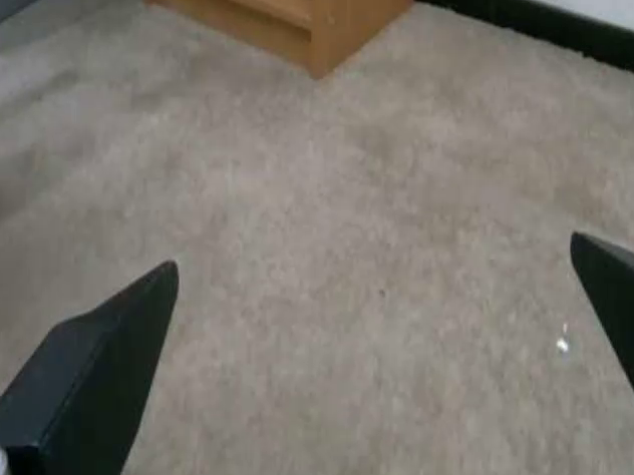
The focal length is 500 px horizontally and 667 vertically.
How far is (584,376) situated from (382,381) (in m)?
0.173

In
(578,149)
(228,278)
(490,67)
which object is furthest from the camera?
(490,67)

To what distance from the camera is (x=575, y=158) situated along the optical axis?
0.612 metres

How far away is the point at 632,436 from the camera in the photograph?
382mm

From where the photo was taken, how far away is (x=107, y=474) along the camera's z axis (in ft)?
0.315

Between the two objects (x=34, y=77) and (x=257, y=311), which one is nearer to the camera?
(x=257, y=311)

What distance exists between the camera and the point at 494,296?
474 mm

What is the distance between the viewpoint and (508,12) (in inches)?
32.88

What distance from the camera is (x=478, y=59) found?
30.62 inches

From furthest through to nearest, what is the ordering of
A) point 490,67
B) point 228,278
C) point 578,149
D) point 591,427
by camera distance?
point 490,67
point 578,149
point 228,278
point 591,427

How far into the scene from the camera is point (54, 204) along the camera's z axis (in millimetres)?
555

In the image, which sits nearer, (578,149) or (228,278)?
(228,278)

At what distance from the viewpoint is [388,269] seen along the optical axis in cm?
49.5

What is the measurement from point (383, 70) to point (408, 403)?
456 mm

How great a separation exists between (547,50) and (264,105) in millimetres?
480

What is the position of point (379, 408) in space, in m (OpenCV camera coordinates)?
(0.051, 0.102, 0.401)

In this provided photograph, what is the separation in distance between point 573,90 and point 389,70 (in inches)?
10.88

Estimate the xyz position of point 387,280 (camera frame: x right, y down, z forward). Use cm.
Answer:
(7.0, 3.1, 48.7)

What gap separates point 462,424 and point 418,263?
143 millimetres

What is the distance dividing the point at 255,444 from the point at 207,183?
0.878 feet

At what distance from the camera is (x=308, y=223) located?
537 mm

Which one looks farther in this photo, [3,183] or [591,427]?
[3,183]

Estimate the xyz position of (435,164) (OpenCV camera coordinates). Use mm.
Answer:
(147, -68, 605)
